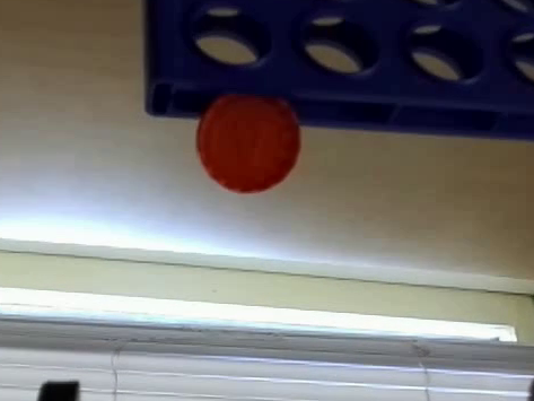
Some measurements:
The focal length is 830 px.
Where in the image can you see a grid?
(482, 19)
